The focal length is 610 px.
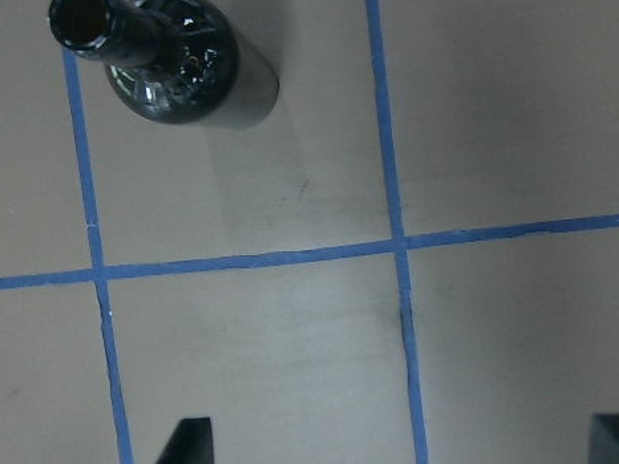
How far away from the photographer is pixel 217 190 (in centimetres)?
49.0

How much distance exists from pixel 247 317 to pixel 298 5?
247mm

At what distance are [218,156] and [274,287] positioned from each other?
113 millimetres

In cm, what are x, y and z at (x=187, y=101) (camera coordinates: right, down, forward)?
(-6.2, -6.6, 31.5)

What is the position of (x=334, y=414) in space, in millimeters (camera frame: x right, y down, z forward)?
(20, 147, 502)

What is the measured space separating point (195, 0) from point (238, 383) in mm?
307

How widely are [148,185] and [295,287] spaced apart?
5.59 inches

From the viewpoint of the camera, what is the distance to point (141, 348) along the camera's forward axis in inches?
20.15

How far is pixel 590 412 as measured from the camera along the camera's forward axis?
0.48 m

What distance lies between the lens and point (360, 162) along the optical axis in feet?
1.56

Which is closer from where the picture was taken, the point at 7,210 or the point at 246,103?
the point at 246,103

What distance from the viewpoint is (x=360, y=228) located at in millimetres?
482

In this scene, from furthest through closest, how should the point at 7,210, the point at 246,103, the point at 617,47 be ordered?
the point at 7,210 → the point at 617,47 → the point at 246,103

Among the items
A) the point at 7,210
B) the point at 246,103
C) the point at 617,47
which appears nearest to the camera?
the point at 246,103

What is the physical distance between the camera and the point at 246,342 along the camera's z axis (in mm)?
502

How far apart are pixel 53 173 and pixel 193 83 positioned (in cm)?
24.2

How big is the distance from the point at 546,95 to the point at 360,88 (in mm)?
142

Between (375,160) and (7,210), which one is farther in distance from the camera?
(7,210)

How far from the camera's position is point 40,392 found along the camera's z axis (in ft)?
1.72

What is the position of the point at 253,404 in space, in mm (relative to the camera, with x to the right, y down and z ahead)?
(-45, 140, 508)

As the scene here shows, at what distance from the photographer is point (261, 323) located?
49.9 centimetres

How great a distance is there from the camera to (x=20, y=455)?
1.751ft

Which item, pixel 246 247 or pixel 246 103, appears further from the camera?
pixel 246 247
